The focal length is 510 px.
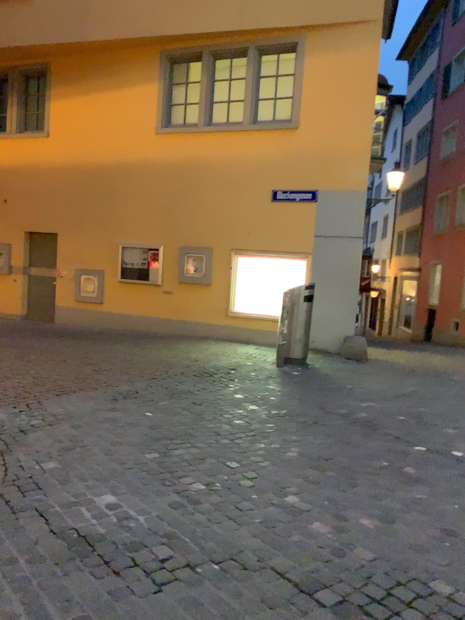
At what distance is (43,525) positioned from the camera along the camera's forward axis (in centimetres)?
261

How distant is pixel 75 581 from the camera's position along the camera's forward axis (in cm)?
218

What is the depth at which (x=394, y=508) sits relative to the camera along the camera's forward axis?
9.97 ft

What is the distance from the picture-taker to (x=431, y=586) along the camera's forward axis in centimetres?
230

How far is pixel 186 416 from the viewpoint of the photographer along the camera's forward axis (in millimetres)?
4695

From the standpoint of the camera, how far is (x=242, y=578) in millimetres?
2271

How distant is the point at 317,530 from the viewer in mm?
2727

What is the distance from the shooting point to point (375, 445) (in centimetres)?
417

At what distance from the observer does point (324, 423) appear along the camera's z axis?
470cm

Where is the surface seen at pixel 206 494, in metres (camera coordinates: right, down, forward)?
(-0.16, 1.15, 3.09)

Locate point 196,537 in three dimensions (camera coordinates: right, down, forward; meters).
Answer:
(-0.18, 1.18, 2.59)

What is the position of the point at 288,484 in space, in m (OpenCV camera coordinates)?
(0.37, 1.17, 3.31)

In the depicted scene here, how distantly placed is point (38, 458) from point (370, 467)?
7.63 ft

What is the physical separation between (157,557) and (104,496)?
2.32 ft
